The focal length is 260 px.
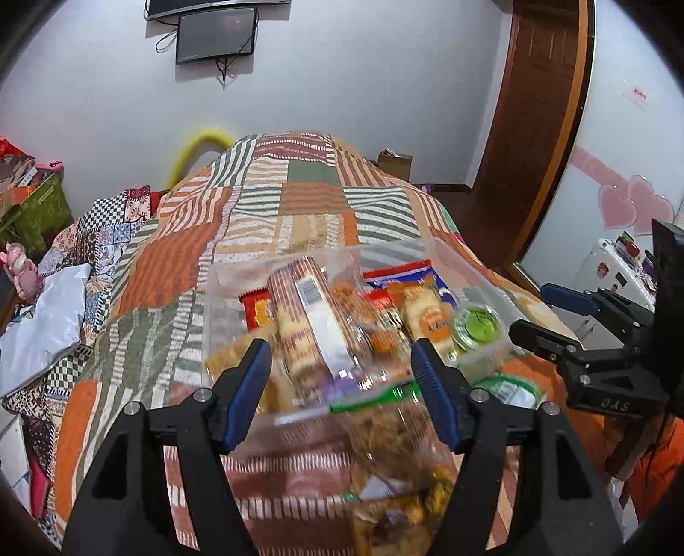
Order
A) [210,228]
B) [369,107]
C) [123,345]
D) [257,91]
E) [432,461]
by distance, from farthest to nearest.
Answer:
1. [369,107]
2. [257,91]
3. [210,228]
4. [123,345]
5. [432,461]

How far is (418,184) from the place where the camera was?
154.1 cm

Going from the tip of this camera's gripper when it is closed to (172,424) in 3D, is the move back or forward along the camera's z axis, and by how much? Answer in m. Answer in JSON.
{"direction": "back", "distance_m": 0.074}

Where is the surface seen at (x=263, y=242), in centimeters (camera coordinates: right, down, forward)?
(-10.0, -4.3, 31.9)

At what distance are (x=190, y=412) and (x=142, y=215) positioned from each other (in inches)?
35.15

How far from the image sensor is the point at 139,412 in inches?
2.25

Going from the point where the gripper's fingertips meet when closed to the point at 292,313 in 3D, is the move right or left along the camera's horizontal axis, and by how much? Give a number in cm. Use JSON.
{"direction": "left", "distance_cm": 3.3}

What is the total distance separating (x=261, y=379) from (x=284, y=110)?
150.5 cm

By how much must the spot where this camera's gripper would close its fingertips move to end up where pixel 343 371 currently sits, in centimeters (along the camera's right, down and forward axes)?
(0.0, 1.8, 0.8)

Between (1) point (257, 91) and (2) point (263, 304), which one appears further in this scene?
(1) point (257, 91)

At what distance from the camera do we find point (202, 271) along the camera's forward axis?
0.289 metres

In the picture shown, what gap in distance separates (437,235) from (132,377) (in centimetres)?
50.4

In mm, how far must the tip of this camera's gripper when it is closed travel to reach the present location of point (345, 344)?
17

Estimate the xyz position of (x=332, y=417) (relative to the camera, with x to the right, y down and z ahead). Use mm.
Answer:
(-6, 80, 133)

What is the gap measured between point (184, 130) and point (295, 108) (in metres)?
0.629

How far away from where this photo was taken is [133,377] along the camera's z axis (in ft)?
0.605

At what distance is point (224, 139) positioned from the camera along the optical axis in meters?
1.191

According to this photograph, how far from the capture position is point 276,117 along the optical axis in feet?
4.056

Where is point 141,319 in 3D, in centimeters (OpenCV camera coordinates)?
(-23.6, 5.1, 23.9)

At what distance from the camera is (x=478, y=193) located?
6.807 feet

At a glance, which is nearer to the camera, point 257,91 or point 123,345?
point 123,345

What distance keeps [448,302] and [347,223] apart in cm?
18.9

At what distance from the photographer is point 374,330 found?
186 millimetres

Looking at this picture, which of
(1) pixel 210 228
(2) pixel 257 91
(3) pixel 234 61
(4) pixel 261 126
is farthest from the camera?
(4) pixel 261 126

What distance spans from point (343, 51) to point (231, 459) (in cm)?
167.5

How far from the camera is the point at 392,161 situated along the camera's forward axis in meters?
1.390
